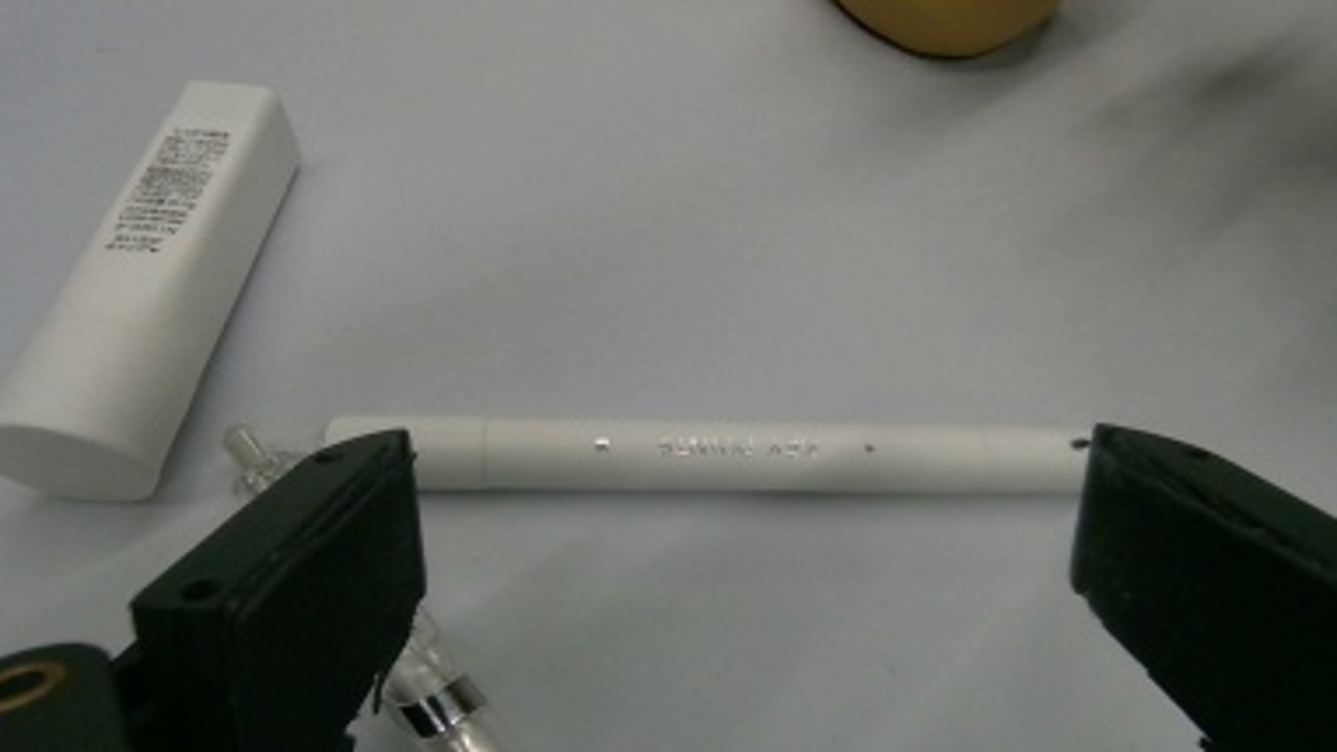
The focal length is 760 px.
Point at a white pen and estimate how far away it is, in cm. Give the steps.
Location: (698, 456)
Edge pixels: (706, 490), (707, 423)
Span in pixels = √((707 − 706)² + (490 − 423)²) = 67 px
Actual span ≈ 1.2 cm
Depth = focal length × actual span / span in pixels = 760 × 1.2 / 67 = 13.6 cm
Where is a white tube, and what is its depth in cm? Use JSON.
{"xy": [141, 285], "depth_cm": 12.8}
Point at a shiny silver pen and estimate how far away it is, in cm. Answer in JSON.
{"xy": [456, 732], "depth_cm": 11.4}
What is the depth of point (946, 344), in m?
0.17
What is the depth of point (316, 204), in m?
0.17
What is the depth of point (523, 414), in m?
0.15
